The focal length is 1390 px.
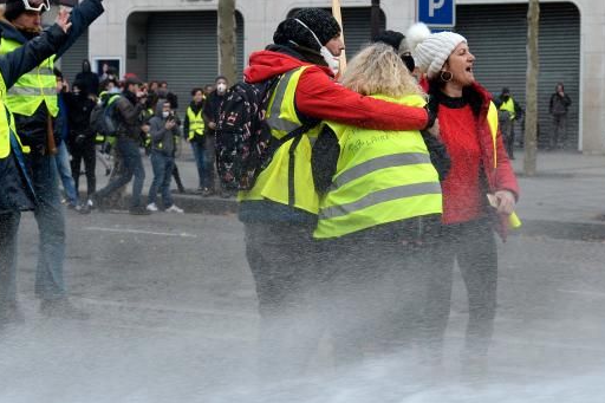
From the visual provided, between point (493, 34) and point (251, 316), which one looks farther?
point (493, 34)

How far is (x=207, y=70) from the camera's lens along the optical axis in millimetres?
33427

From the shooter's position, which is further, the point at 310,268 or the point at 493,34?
the point at 493,34

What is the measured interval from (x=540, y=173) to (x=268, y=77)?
1749cm

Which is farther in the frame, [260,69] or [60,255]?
[60,255]

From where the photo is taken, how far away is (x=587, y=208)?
52.5ft

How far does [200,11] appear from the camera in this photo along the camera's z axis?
107 ft

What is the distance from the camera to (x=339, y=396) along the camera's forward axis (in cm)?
519

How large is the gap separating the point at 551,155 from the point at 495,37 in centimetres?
361

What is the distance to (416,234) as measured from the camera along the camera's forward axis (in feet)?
16.5

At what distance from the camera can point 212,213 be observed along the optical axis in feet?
54.2

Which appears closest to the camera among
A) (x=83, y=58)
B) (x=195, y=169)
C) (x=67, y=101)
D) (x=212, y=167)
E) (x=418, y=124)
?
(x=418, y=124)

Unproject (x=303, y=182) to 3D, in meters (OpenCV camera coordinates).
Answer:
(0.00, -0.07, 5.10)

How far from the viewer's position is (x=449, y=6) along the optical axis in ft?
48.3

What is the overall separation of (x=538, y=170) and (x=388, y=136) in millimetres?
17990

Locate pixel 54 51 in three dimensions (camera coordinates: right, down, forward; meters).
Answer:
(-1.15, -0.70, 6.55)

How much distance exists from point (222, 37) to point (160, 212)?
3504 mm

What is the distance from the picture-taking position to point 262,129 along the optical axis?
5.07m

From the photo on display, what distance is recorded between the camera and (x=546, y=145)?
28807mm

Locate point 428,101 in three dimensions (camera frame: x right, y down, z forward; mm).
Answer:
(525, -419, 5784)

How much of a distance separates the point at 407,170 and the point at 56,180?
295cm

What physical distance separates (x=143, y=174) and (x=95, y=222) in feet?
5.22

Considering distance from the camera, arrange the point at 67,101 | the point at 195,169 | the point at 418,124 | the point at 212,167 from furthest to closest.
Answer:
the point at 195,169, the point at 212,167, the point at 67,101, the point at 418,124
